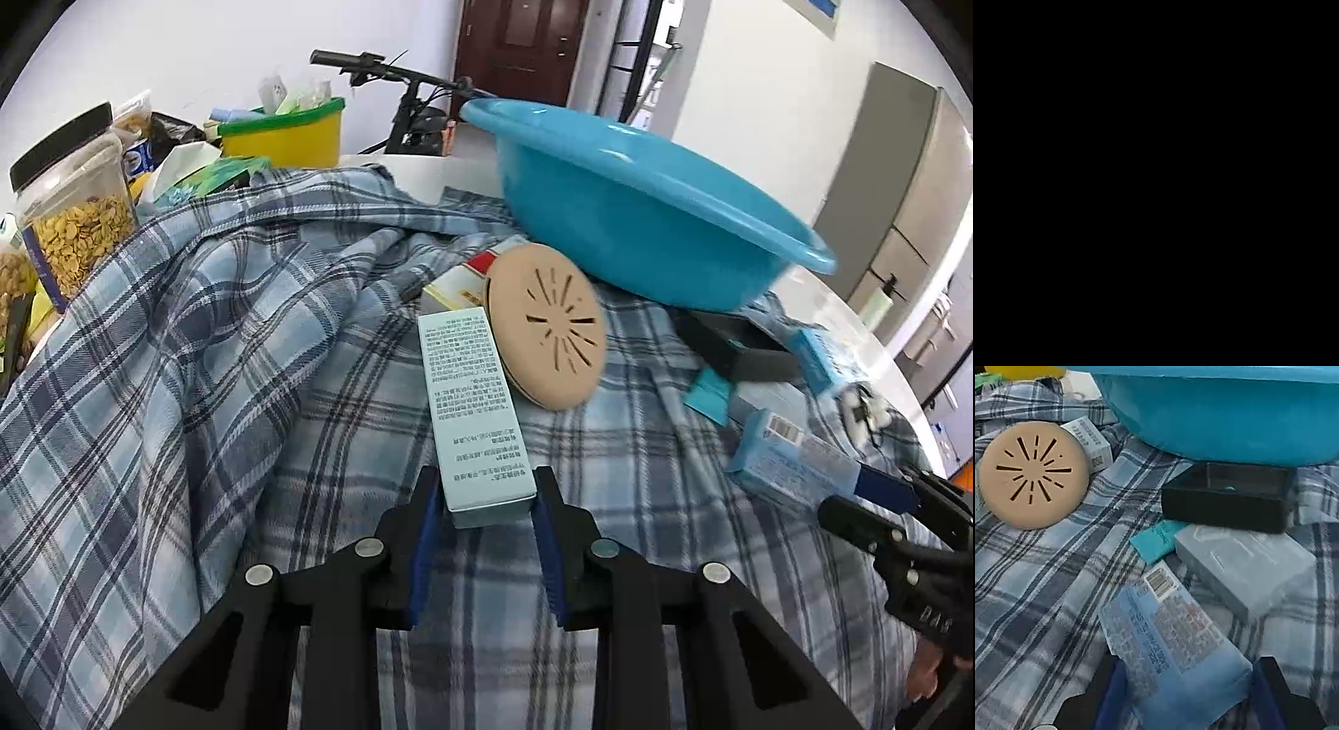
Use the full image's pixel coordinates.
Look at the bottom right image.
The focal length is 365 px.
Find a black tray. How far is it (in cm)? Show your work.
Location: (1228, 498)
Edges: (1163, 487), (1293, 502)
Apparent span = √((1293 − 1163)² + (502 − 487)²) = 131 px
Actual span ≈ 7.0 cm
Distance = focal length × actual span / apparent span = 365 × 7.0 / 131 = 19.5 cm
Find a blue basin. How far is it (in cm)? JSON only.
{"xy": [1245, 394], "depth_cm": 18.1}
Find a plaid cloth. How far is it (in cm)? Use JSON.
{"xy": [979, 625], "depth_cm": 19.3}
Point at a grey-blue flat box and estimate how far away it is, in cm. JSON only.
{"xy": [1245, 564], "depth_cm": 17.9}
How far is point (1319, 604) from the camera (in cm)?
17.8
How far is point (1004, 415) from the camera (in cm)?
31.9
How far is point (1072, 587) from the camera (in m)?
0.197
